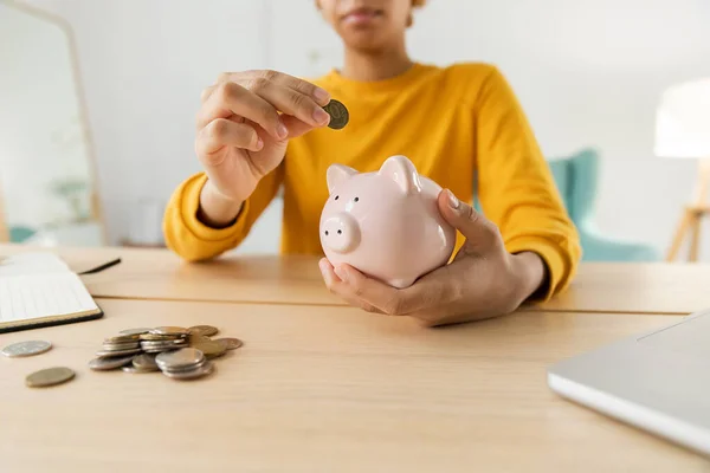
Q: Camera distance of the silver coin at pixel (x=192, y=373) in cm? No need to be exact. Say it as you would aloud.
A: forty-three centimetres
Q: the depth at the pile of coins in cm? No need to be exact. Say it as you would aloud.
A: forty-six centimetres
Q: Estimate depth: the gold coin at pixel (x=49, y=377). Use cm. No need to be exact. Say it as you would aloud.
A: forty-three centimetres
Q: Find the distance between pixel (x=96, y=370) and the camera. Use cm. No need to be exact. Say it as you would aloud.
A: forty-four centimetres
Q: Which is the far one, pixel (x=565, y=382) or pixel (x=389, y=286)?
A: pixel (x=389, y=286)
